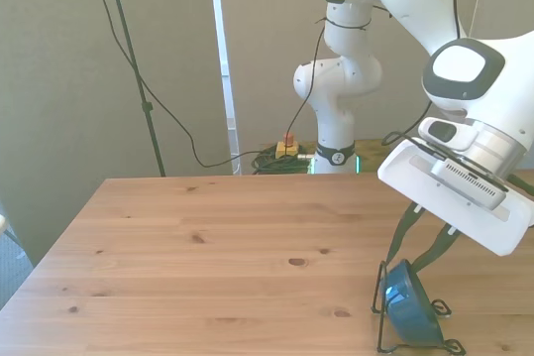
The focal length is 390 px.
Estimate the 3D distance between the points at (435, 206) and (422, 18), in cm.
33.7
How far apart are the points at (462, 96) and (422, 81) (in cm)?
6.8
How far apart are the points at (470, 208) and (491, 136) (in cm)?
9.4
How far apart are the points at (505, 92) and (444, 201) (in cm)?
14.7
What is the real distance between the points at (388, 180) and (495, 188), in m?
0.130
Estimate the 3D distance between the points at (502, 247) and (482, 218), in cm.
4.2
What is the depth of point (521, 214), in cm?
47.7
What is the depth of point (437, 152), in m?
0.495
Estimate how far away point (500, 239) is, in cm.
48.6
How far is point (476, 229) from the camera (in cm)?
49.4
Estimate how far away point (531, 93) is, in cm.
44.5
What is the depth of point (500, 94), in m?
0.464
